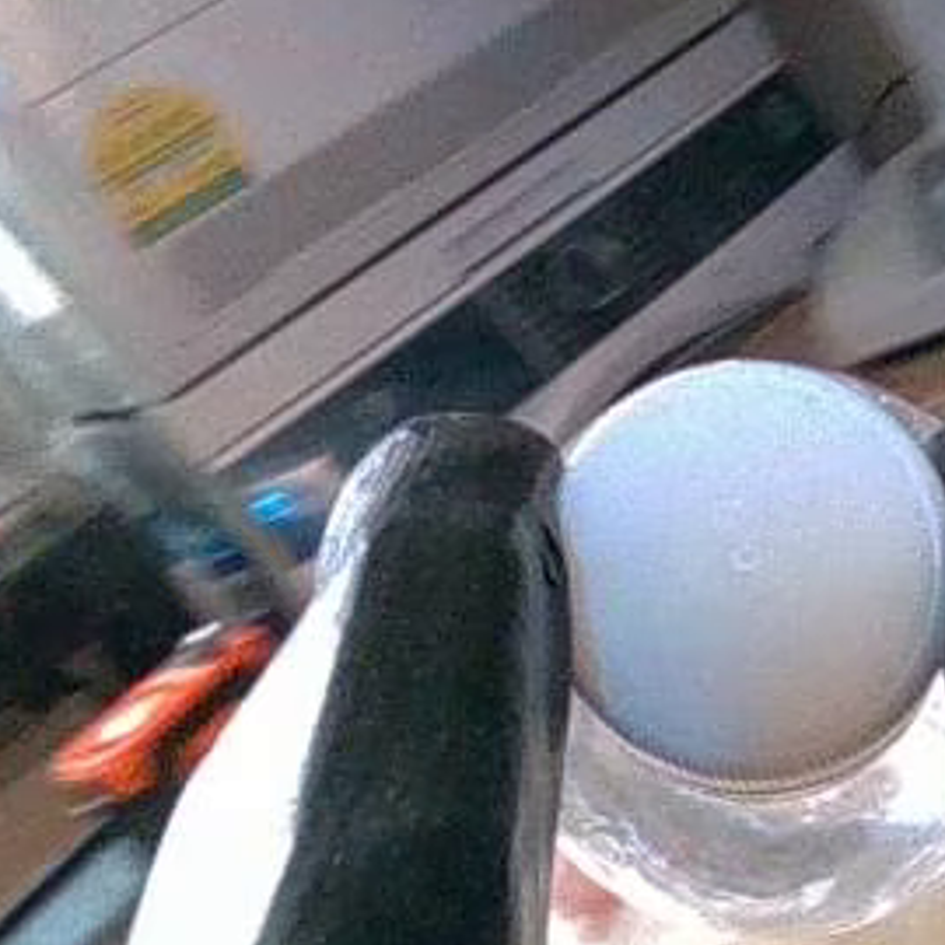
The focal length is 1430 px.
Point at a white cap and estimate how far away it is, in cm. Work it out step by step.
Location: (761, 544)
Edges: (747, 361), (779, 787)
Span in the image = sqrt((779 - 747)^2 + (787 - 361)^2) = 427 px
True span: about 2.8 cm
Distance = focal length * true span / span in the image = 1430 * 2.8 / 427 = 9.4 cm
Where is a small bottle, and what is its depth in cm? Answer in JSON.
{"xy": [761, 771], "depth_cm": 8.9}
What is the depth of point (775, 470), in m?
0.094
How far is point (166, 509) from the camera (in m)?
0.919
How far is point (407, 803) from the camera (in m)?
0.062
